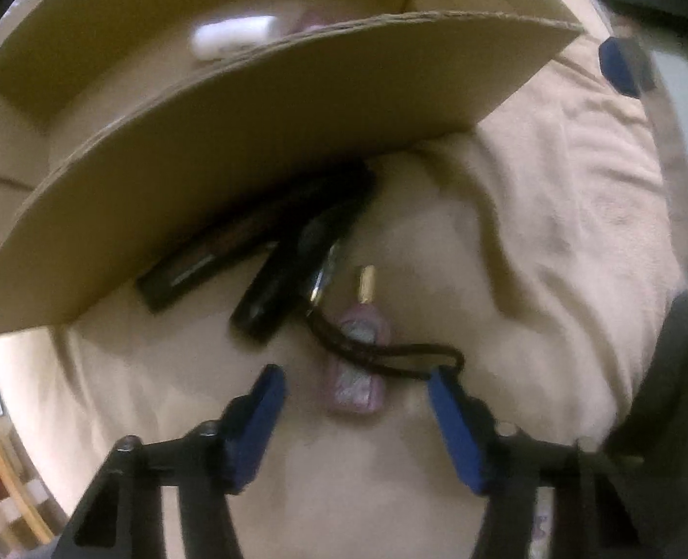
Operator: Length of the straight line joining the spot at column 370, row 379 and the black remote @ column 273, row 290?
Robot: 4.9 cm.
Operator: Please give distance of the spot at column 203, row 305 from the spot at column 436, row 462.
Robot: 12.2 cm.
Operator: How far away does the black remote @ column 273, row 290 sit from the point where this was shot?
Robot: 11.0 cm.
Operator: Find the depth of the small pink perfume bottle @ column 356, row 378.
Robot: 10.9 cm.
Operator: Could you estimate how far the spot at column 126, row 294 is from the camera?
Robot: 11.9 cm.
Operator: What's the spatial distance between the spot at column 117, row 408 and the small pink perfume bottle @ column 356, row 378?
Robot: 12.6 cm.
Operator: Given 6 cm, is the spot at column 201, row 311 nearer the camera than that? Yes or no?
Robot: No.
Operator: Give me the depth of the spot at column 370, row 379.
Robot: 10.9 cm.
